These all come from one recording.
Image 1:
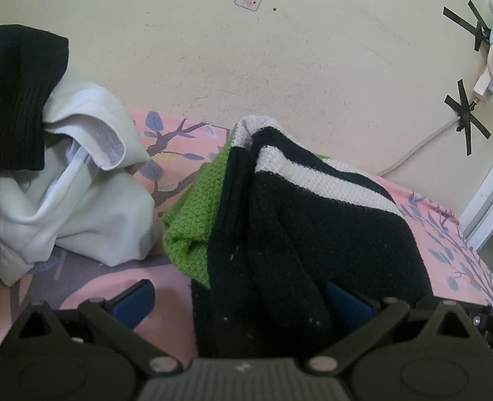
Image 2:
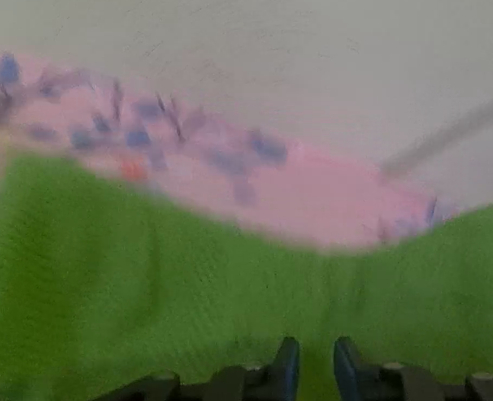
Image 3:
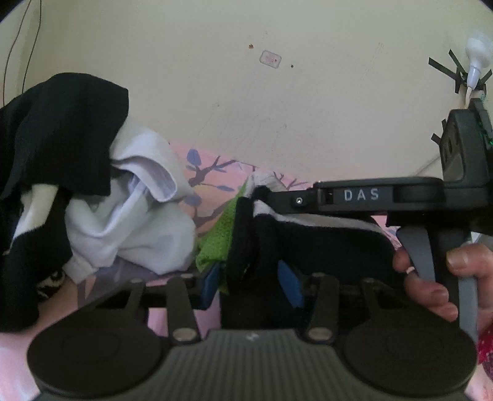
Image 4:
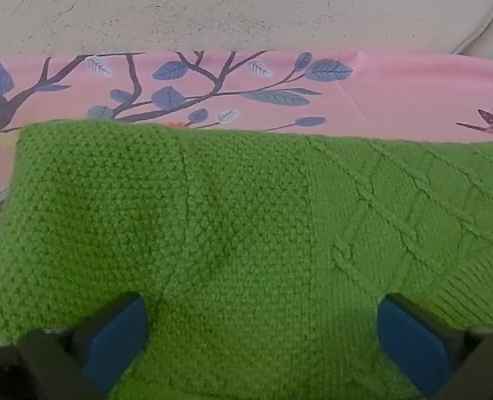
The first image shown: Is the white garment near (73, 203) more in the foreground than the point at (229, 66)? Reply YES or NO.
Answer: YES
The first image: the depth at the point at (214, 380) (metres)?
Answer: 0.052
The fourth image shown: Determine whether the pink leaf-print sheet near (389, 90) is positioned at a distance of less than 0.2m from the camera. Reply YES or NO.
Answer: NO
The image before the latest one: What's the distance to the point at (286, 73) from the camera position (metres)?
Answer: 0.371
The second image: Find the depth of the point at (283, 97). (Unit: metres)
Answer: 0.441
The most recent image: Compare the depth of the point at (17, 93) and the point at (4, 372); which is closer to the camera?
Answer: point at (4, 372)
